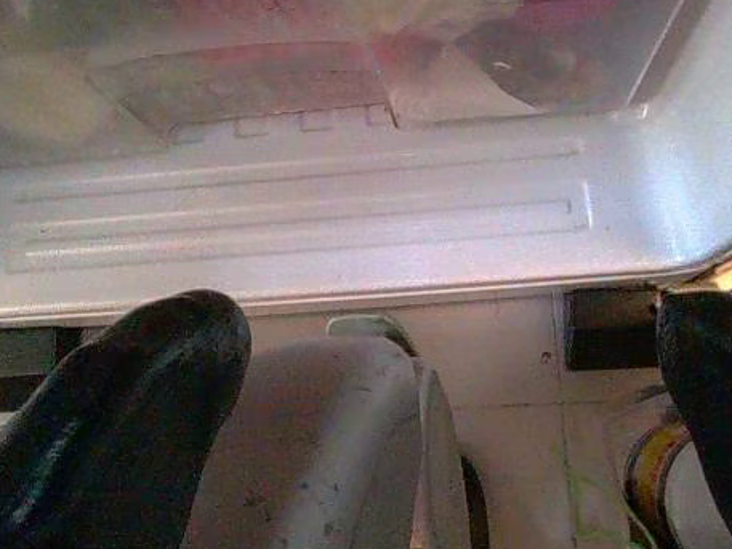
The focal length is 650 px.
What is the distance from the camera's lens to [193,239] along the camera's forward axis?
0.524 metres

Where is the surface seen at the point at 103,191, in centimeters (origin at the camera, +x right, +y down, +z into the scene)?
(-21.3, -6.8, 54.7)

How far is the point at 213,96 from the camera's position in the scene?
1.591 ft

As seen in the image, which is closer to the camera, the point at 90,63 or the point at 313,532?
the point at 313,532

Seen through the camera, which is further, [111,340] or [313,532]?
[313,532]

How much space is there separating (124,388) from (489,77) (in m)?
0.405

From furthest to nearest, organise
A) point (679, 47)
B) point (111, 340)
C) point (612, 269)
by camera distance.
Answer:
point (612, 269) > point (679, 47) > point (111, 340)

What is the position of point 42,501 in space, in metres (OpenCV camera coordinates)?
(-0.028, 0.020, 0.061)

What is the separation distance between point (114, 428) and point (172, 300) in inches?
1.00

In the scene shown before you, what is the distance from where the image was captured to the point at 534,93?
0.452 m

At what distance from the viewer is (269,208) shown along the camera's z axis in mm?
513

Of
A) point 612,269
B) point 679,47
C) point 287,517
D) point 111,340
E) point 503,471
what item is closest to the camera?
point 111,340

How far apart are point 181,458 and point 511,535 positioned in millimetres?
518

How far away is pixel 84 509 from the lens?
0.064m

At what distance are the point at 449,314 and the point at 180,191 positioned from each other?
0.800 feet

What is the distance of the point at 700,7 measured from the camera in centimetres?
33.9

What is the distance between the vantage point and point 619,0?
336mm

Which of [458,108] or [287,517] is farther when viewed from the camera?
[458,108]

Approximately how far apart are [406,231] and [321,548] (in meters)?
0.395

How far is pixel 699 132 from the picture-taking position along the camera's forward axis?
0.414 m

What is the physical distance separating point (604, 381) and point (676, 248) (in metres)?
0.143

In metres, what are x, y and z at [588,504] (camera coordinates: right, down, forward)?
(0.182, 0.188, 0.529)

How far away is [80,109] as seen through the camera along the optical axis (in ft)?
1.644
